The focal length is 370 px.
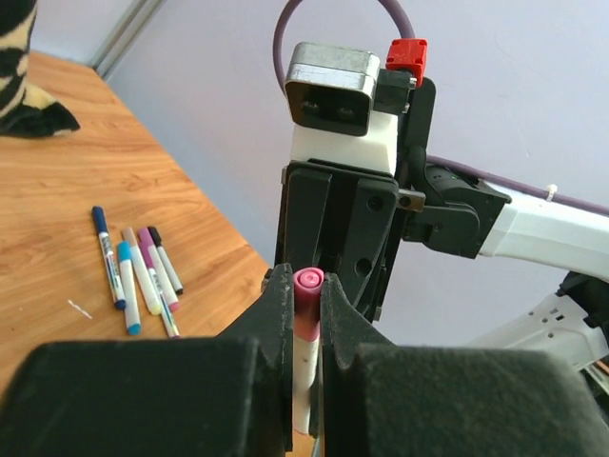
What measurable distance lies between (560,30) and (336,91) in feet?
2.078

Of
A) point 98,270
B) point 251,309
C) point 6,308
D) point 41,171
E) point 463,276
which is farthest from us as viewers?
point 463,276

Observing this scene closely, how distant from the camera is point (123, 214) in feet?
1.594

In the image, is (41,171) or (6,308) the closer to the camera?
(6,308)

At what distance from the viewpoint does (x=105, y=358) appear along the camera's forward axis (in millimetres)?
34

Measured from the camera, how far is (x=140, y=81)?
0.747m

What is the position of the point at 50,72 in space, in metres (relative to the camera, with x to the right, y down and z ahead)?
(-0.409, -0.251, 0.579)

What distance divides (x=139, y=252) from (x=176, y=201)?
0.187 metres

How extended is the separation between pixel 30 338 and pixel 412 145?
33.5cm

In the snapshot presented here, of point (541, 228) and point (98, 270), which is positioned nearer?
point (541, 228)

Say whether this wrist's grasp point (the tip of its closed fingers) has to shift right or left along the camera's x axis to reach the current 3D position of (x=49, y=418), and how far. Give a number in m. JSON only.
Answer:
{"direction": "left", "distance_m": 0.021}

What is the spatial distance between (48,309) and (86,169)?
0.769 ft

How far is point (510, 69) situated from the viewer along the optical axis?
61.7 centimetres

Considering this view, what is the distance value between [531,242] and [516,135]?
1.337ft

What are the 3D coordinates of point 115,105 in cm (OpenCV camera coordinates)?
(-35.5, -23.1, 67.1)

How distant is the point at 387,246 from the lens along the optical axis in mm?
223

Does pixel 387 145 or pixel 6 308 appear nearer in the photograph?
pixel 387 145

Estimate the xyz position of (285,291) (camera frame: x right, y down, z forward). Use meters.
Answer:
(-0.007, 0.018, 0.114)

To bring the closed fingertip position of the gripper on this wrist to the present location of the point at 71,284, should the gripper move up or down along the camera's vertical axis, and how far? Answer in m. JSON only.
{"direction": "down", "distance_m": 0.032}

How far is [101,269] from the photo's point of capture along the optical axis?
15.60 inches

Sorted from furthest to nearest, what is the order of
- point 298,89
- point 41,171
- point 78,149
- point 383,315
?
1. point 383,315
2. point 78,149
3. point 41,171
4. point 298,89

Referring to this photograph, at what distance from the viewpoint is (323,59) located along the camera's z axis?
0.550ft

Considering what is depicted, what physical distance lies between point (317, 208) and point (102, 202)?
0.389m

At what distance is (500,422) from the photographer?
0.100 feet

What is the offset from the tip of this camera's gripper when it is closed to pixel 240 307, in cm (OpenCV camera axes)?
(-10.2, 9.3, 39.6)

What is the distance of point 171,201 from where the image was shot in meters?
0.601

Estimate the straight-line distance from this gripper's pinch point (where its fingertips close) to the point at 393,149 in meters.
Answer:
0.090
